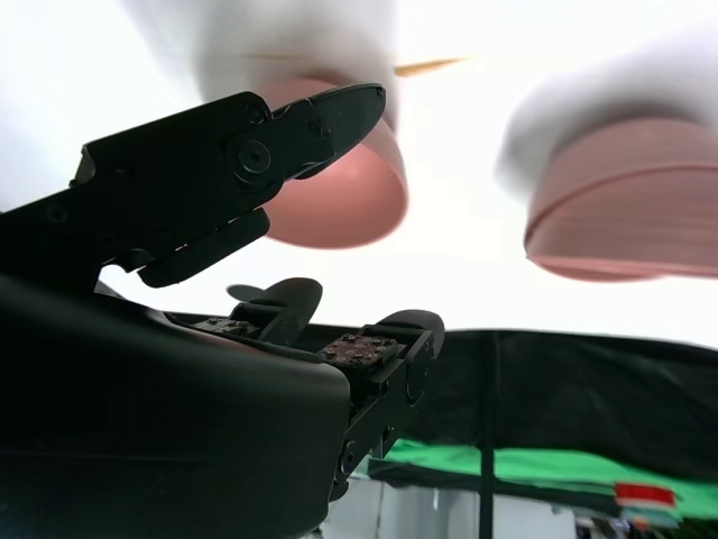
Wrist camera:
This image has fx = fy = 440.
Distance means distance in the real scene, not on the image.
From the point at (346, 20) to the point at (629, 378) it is 849 millimeters.
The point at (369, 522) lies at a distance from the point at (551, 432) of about 1236 millimeters.
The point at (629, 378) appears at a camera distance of 816 millimeters.
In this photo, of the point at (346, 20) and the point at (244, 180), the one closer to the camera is the point at (244, 180).
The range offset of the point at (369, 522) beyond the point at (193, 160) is 1713 millimeters.
